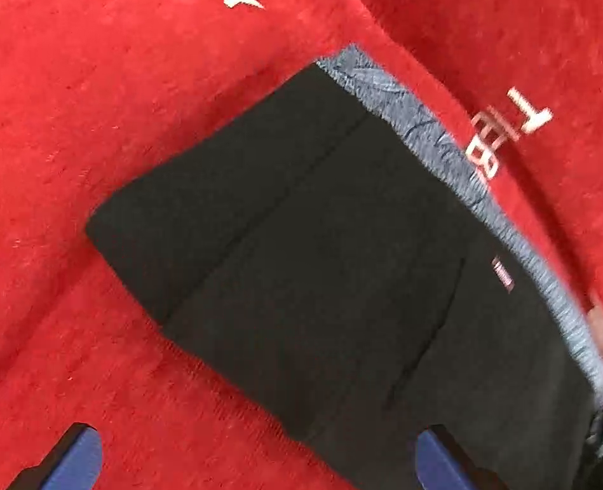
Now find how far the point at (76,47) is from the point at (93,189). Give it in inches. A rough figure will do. They're about 3 inches apart.
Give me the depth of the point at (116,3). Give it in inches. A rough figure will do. Close to 7 inches.
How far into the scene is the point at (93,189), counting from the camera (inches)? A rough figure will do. 6 inches, roughly.
